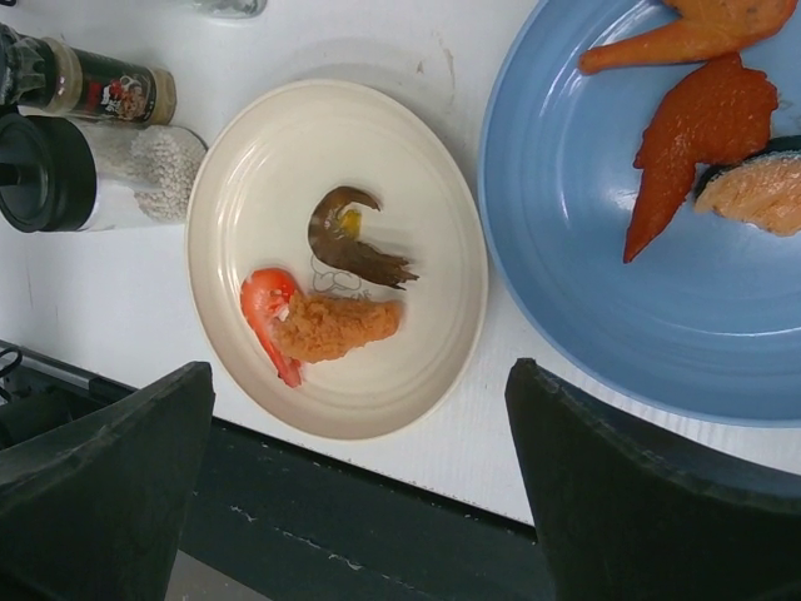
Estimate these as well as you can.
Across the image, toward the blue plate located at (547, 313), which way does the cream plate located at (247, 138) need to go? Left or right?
Right.

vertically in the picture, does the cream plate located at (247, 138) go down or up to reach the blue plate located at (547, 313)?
Down.

